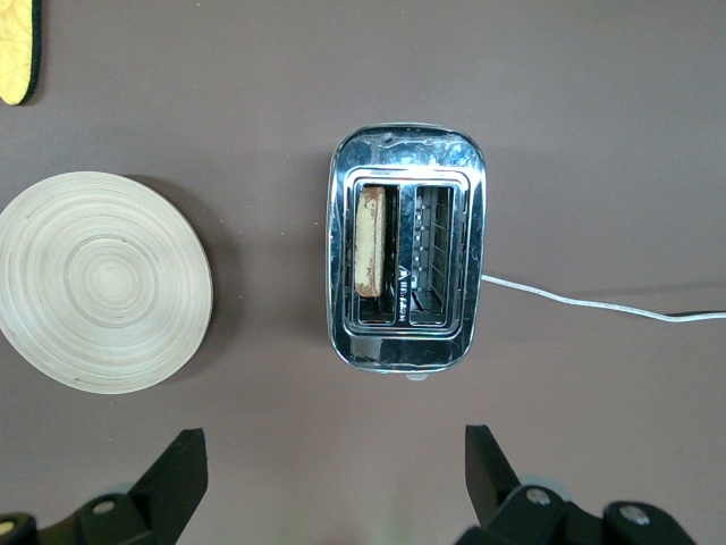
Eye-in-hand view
the toaster at x=406, y=195 major axis length ... 248 millimeters
width across the toaster at x=406, y=195 ... 154 millimeters
farther from viewpoint the toaster at x=406, y=195 vs the plate at x=107, y=278 ... The plate
